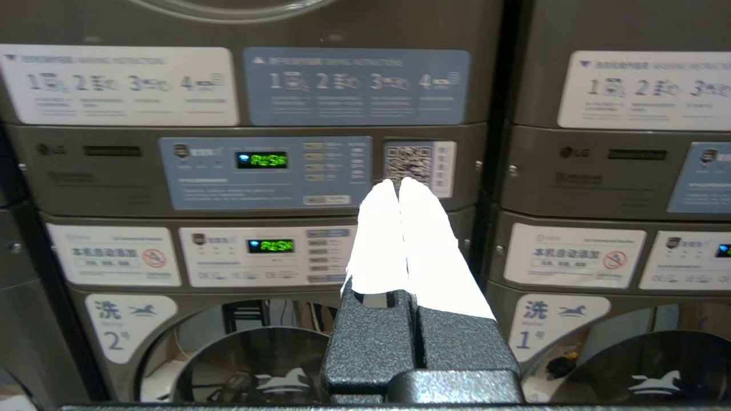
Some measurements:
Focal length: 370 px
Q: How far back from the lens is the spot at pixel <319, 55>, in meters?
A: That's 0.459 m.
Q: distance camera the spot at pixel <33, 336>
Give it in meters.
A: Looks like 0.644 m.
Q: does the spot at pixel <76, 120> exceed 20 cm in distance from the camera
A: yes
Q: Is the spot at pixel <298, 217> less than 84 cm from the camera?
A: yes
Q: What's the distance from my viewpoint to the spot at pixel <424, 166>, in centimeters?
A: It's 53.2 cm away.
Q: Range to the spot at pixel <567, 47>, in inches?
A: I'd estimate 18.2 in.
